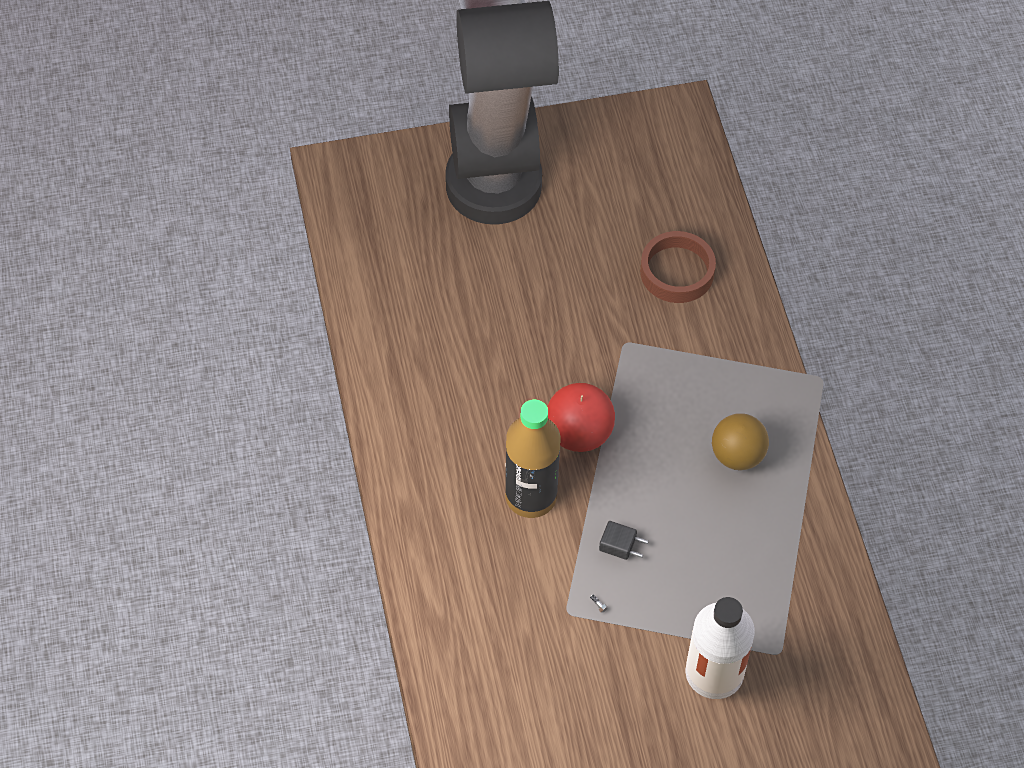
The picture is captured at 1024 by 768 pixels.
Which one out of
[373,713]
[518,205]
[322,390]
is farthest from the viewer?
[322,390]

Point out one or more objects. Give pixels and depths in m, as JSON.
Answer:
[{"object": "bottle", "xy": [532, 461], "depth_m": 2.393}]

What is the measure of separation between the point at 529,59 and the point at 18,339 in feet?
4.668

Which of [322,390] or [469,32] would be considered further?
[322,390]

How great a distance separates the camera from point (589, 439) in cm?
250.3

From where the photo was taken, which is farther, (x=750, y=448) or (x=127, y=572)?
(x=127, y=572)

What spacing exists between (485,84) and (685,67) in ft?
4.879

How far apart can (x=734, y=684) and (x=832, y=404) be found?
1.132 meters

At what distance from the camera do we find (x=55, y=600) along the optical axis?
323.1 centimetres

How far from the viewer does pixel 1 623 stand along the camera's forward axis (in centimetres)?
321.0

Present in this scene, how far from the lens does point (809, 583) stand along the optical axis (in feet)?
8.090

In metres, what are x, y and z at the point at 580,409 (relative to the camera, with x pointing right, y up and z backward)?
(0.079, -0.030, -2.497)

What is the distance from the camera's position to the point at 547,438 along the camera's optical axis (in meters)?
2.383

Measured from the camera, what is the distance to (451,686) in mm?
2394

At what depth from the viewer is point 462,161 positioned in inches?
103.54

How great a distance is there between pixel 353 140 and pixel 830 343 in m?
1.032

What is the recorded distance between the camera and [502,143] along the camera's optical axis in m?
2.587

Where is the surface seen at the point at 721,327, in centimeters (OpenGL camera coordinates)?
(25.7, 6.9, -264.8)
